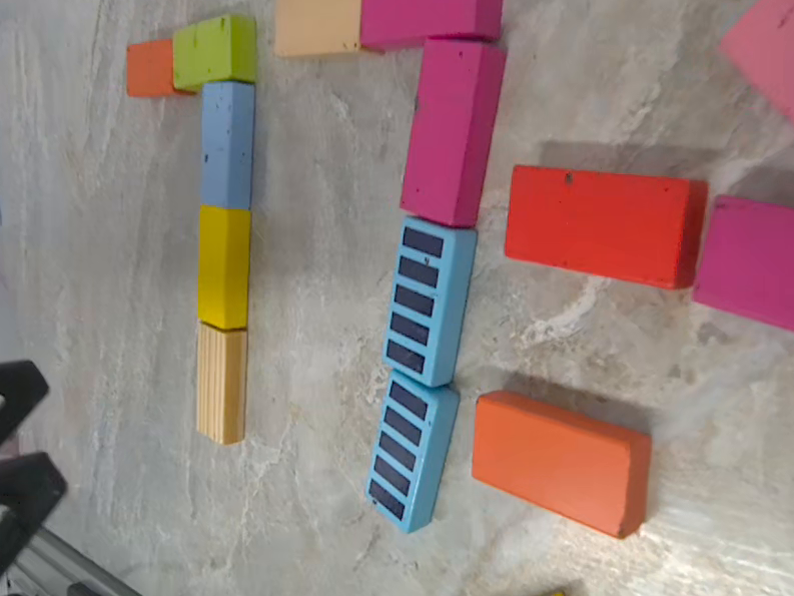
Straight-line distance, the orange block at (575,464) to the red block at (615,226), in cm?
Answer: 7.3 centimetres
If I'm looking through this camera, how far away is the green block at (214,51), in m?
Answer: 0.352 metres
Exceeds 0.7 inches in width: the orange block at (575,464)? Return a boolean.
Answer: True
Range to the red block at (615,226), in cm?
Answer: 20.5 centimetres
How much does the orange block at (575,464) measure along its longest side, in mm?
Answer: 63 millimetres
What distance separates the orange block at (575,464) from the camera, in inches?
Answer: 8.7 inches
